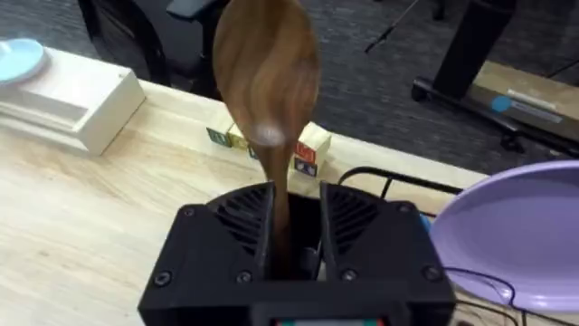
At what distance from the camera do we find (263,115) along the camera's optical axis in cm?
21.2

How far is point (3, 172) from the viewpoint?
0.41 metres

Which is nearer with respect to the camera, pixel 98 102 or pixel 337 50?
pixel 98 102

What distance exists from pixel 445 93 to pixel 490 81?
8.92 inches

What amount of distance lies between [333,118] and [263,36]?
1.41m

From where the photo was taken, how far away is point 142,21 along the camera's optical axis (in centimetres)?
86.8

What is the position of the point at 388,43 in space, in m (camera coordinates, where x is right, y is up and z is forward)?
(0.540, 0.655, 1.878)

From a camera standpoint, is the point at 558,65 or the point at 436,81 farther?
the point at 558,65

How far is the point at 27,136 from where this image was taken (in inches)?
17.43

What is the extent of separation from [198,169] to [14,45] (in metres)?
0.30

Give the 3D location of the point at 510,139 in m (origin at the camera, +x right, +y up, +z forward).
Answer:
(0.941, 0.080, 1.432)

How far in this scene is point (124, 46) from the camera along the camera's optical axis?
3.568ft

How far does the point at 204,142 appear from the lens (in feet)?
1.43

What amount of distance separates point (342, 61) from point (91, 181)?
1587 mm

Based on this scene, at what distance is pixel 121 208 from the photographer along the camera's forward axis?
1.260 ft

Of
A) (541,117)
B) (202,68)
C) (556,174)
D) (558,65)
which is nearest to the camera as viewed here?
(556,174)

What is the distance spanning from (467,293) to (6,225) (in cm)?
50.2

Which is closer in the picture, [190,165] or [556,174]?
[556,174]

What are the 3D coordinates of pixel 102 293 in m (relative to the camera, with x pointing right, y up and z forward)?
(-0.192, -0.137, 0.333)

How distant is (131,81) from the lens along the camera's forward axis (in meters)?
0.44

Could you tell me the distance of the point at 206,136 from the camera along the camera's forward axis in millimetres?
441

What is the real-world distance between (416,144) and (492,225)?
1292mm

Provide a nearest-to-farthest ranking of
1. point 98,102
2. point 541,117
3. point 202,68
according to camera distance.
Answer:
point 98,102
point 202,68
point 541,117
